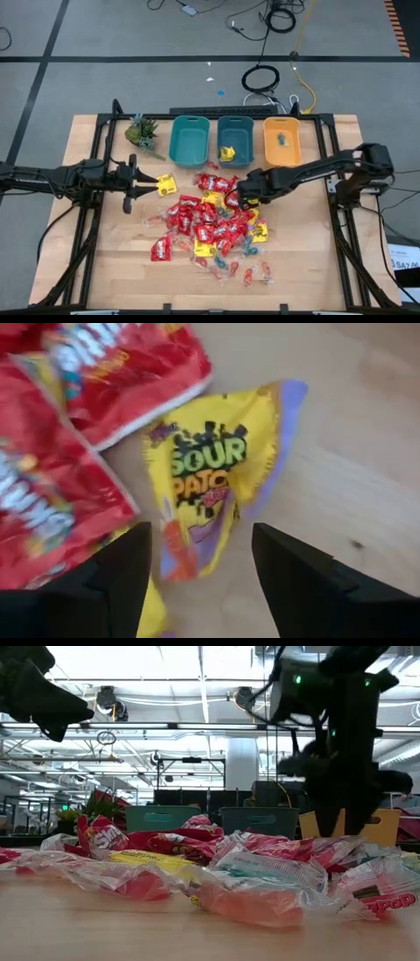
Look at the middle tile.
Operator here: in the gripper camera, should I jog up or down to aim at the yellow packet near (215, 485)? up
